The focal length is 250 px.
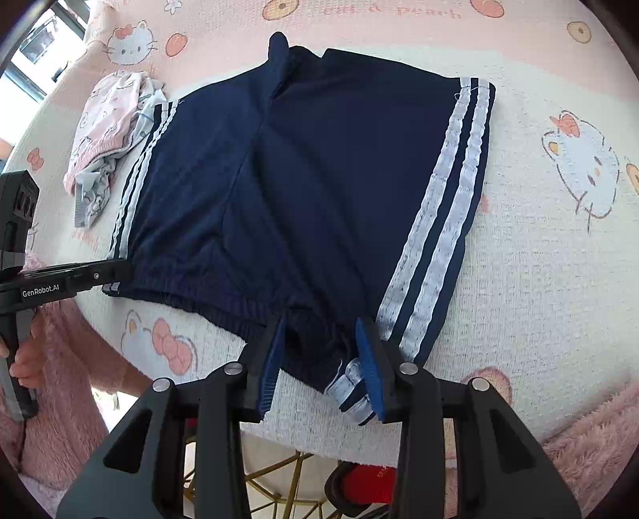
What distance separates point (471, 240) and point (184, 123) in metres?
0.308

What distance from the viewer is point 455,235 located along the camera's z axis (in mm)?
116

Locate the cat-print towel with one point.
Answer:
(539,280)

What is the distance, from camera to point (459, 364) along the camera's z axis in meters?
0.104

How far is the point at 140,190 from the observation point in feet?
0.575

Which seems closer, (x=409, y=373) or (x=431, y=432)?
(x=431, y=432)

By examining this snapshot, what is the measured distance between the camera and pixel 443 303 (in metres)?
0.111

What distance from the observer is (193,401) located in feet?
0.205

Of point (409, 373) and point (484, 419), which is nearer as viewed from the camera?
point (484, 419)

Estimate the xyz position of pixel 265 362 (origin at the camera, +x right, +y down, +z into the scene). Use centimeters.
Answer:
(-1.8, 3.4, 8.0)

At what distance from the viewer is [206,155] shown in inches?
7.96

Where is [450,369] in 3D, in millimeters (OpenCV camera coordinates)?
(68, 53, 104)

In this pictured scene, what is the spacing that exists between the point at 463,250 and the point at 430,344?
2.05 inches

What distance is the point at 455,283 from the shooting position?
112 millimetres

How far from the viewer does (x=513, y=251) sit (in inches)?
4.60

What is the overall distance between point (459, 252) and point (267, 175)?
0.129 m

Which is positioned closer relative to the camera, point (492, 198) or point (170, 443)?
point (170, 443)

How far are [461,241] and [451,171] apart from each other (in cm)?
5.0
